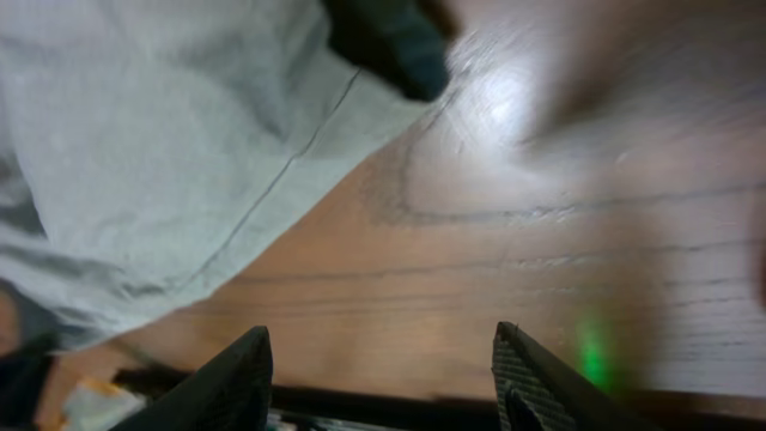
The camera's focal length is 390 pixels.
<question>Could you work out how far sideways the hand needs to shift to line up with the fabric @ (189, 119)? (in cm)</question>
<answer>5.9 to the left</answer>
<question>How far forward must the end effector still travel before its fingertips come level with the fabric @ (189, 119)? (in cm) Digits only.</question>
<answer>4.9</answer>
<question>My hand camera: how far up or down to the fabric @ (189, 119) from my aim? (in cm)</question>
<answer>4.8 up</answer>
